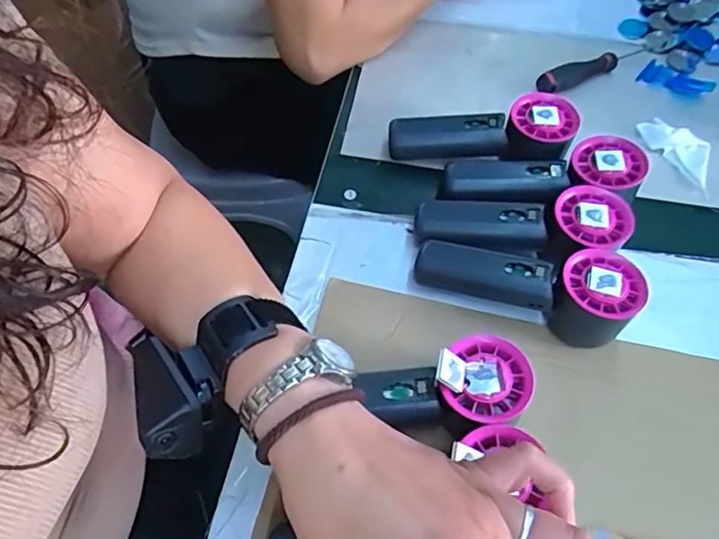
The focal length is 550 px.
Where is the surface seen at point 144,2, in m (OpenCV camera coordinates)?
(-0.250, -0.310, 0.638)

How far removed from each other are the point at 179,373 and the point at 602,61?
0.512 meters

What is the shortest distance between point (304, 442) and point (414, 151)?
1.021 feet

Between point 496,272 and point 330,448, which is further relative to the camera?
point 496,272

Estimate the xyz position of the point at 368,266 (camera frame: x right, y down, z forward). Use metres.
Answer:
(0.007, -0.003, 0.443)

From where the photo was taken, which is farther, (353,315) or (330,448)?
(353,315)

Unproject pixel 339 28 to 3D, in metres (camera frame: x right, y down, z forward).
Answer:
(-0.019, -0.228, 0.521)

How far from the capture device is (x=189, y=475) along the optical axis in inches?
16.08

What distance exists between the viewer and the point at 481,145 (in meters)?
0.480

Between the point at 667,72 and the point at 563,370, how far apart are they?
36.2 centimetres

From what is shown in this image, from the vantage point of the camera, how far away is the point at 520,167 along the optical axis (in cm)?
45.8

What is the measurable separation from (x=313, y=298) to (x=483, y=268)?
0.430 ft

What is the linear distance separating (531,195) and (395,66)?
0.233 metres

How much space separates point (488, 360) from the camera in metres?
0.348

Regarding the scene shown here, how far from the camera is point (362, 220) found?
0.470 metres

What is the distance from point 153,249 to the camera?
311mm

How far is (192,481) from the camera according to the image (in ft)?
1.354

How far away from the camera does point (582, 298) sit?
0.377 metres

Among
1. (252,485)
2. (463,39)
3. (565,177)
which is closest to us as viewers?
(252,485)

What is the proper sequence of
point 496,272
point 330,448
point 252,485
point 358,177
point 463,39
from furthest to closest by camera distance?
1. point 463,39
2. point 358,177
3. point 496,272
4. point 252,485
5. point 330,448

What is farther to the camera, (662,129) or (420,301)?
(662,129)

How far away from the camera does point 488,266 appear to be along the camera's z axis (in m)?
0.406

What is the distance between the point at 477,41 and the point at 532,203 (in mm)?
253
